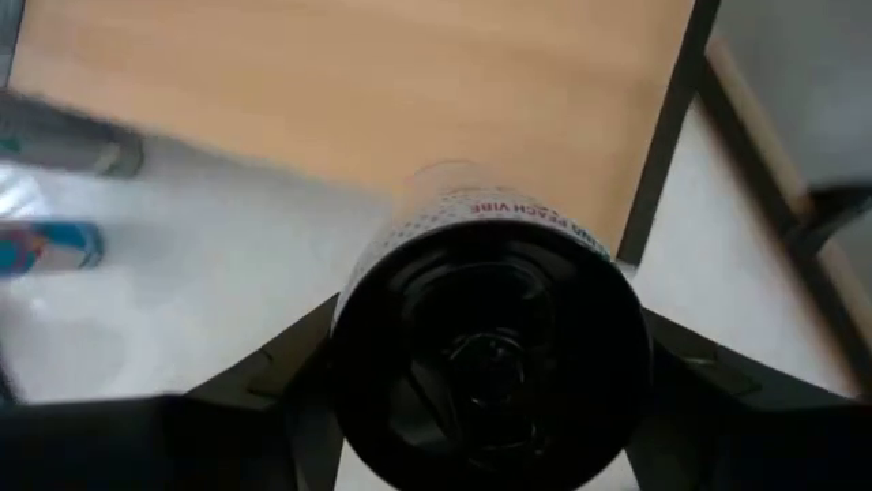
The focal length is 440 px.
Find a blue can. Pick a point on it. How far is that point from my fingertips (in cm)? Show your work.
Where the fingertips would meet: at (475, 321), depth ≈ 10.9 cm
Blue can: at (47, 246), depth ≈ 38.3 cm
Ahead = object depth - fingertip depth = 38.3 - 10.9 = 27.4 cm
Right of the fingertips ≈ -34.9 cm
Down from the fingertips ≈ -1.8 cm
Straight-line distance = sqrt(ahead^2 + right^2 + down^2) = sqrt(27.4^2 + (-34.9)^2 + (-1.8)^2) = 44.4 cm
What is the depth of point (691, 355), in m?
0.07
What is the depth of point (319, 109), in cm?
26.5
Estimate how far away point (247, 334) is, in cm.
43.3
